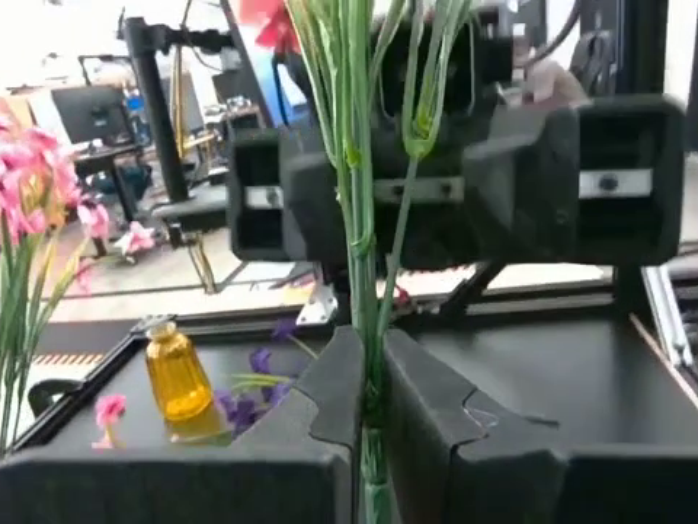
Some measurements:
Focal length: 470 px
Is the breadth of the yellow vase smaller than 2.3 centimetres? no
Actual length of the yellow vase, please. A rough figure will do. About 12 centimetres.
Please tell me the depth of the yellow vase as seen from the camera. A rough figure will do. Its depth is about 55 centimetres.
